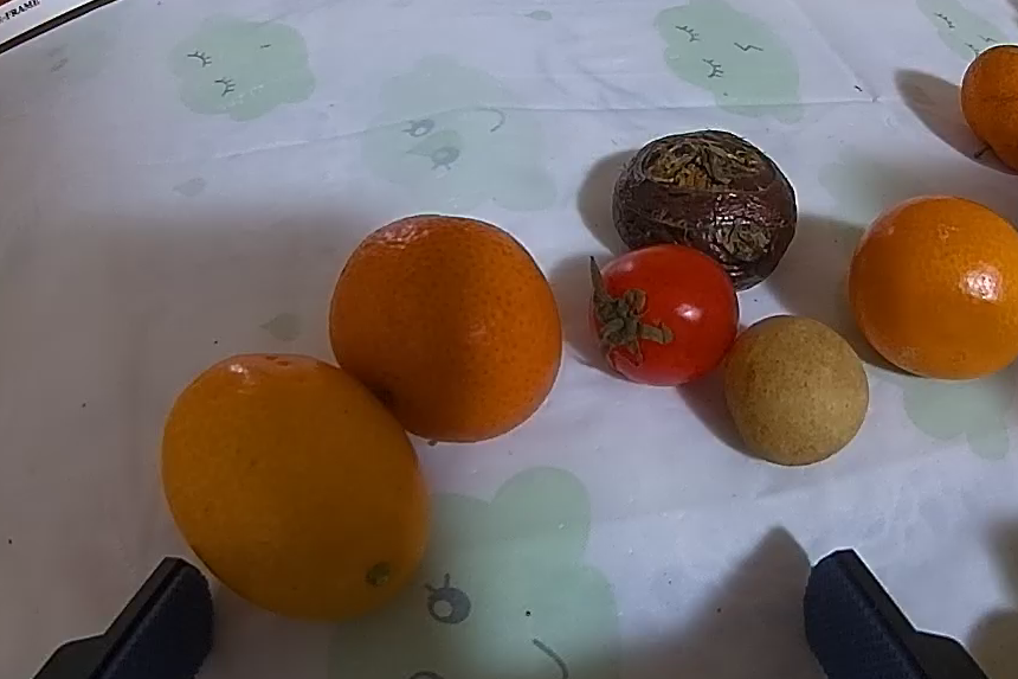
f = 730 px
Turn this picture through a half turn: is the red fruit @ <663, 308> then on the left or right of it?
left
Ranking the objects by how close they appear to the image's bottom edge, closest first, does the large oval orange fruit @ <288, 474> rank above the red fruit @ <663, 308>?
yes
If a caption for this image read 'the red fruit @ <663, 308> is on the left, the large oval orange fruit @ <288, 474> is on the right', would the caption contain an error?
yes
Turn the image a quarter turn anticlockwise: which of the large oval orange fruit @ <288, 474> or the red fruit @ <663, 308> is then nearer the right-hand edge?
the large oval orange fruit
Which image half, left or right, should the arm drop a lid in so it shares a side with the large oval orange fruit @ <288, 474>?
left
